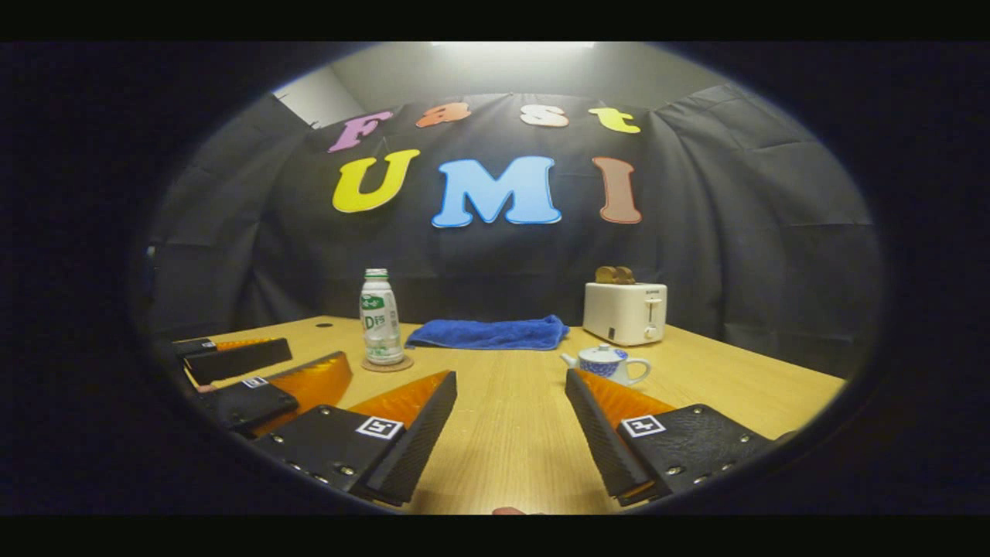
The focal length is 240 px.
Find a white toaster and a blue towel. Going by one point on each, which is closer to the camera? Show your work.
White toaster: at (623, 306), depth ≈ 45.5 cm
Blue towel: at (537, 333), depth ≈ 53.0 cm
Compare the depths: 45.5 < 53.0
Answer: white toaster
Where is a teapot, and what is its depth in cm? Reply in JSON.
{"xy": [603, 360], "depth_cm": 24.4}
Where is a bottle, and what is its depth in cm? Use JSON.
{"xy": [380, 312], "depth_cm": 32.2}
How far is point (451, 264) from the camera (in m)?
0.64
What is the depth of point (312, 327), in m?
0.53
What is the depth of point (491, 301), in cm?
65.6
